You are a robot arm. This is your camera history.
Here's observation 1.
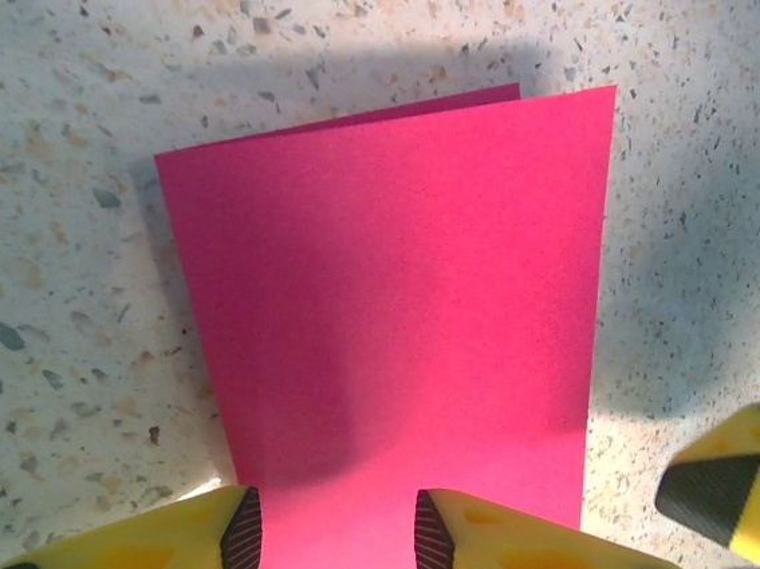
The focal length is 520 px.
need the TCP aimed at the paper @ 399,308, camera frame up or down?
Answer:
Up, in the image.
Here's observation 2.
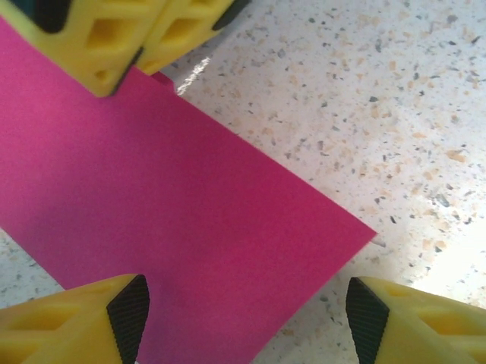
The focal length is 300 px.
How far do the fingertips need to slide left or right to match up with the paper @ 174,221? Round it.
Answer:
About 3 centimetres left, I think.
